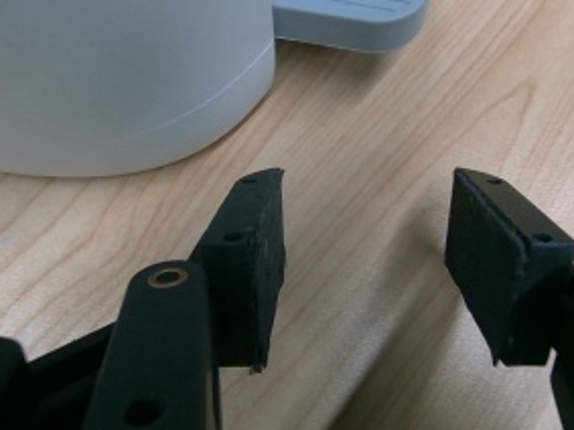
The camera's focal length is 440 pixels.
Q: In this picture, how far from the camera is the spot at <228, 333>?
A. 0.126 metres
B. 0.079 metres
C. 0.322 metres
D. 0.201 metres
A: B
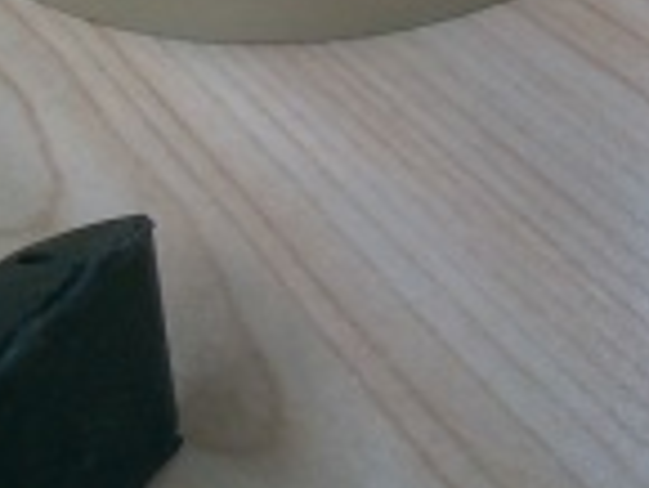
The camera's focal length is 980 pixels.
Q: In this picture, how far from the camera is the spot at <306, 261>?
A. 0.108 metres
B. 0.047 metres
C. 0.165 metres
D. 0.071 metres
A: A
